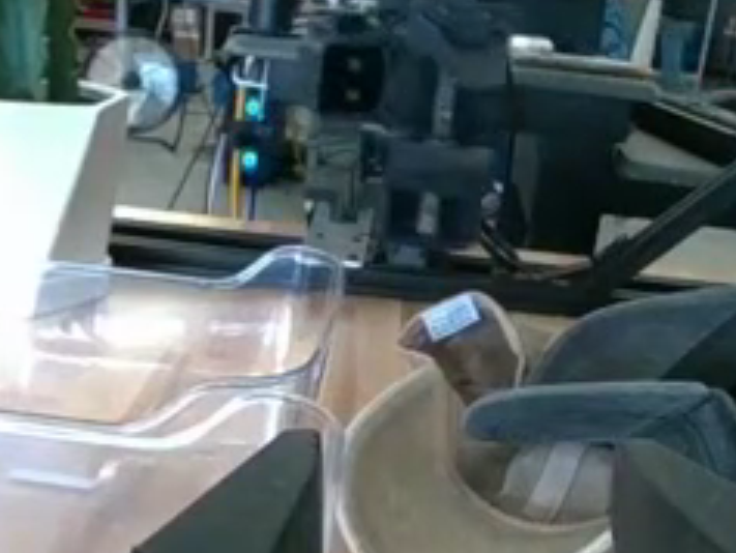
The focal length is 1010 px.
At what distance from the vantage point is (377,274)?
28.47 inches

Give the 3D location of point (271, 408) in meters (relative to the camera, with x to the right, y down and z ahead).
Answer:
(-0.036, 0.050, 0.377)

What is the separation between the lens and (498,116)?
22.74 inches

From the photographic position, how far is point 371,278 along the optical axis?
724 millimetres

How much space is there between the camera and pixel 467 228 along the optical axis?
60.9cm

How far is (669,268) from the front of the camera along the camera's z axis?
0.76 m

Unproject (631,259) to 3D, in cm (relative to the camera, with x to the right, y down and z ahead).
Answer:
(18.2, -1.2, 69.0)

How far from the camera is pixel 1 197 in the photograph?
558 mm

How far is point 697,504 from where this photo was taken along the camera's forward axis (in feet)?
0.29

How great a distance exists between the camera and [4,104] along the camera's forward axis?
0.54 metres

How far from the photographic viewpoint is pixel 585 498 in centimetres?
42.4
